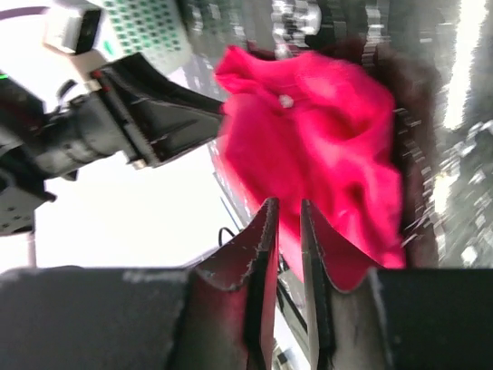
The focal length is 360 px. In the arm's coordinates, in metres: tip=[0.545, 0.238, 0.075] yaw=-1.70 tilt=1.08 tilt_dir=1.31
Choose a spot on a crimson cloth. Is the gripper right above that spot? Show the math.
Crimson cloth: at (306, 133)
Spot straight below the gripper: (375, 165)
Offset right in the picture ≈ -0.044 m
Offset up in the picture ≈ -0.009 m (measured parallel to the ground, though from here the point appears above the landing spot)
Picture right, in the arm's axes = (cos(yaw), sin(yaw)) = (cos(-1.70), sin(-1.70)) = (-0.129, -0.992)
Picture up, in the arm's axes = (-sin(yaw), cos(yaw)) = (0.992, -0.129)
Move = offset right × picture right + offset up × picture up = -0.044 × (-0.129, -0.992) + (-0.009) × (0.992, -0.129) = (-0.003, 0.045) m
Target = tip + move = (0.545, 0.238) + (-0.003, 0.045) = (0.542, 0.283) m
Distance to move = √((-0.003)² + 0.045²) = 0.045 m
Lined up (within 0.02 m)? 0.045 ≥ 0.02, so no
